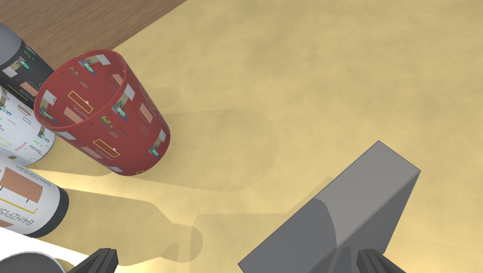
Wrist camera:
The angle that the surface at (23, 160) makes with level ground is 90 degrees.
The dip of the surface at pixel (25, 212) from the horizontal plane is 90 degrees.
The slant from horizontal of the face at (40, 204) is 90 degrees.
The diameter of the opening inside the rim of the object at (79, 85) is 93 mm.
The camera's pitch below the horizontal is 54 degrees.
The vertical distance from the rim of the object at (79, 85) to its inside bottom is 104 mm.
